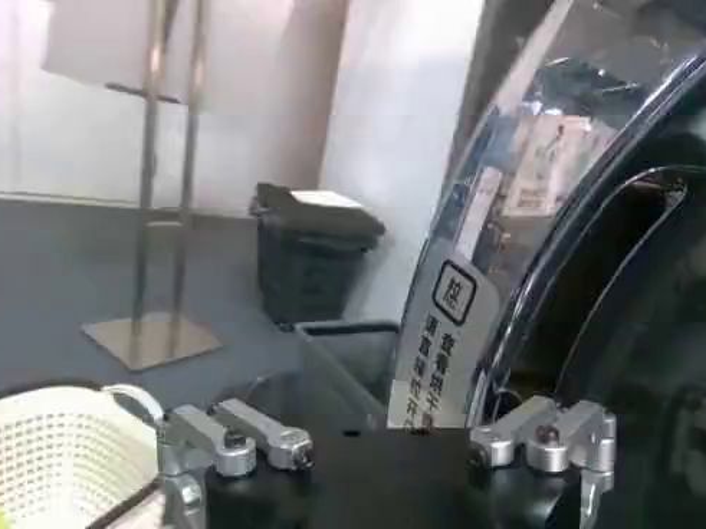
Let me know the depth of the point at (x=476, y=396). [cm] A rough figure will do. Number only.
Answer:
18
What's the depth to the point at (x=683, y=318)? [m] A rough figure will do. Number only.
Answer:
0.17
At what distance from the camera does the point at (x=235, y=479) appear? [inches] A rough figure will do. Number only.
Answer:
5
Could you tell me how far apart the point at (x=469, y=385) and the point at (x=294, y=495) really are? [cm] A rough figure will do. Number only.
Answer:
9
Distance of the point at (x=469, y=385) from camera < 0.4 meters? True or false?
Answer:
true
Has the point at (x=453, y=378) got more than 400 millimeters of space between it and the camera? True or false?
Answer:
false
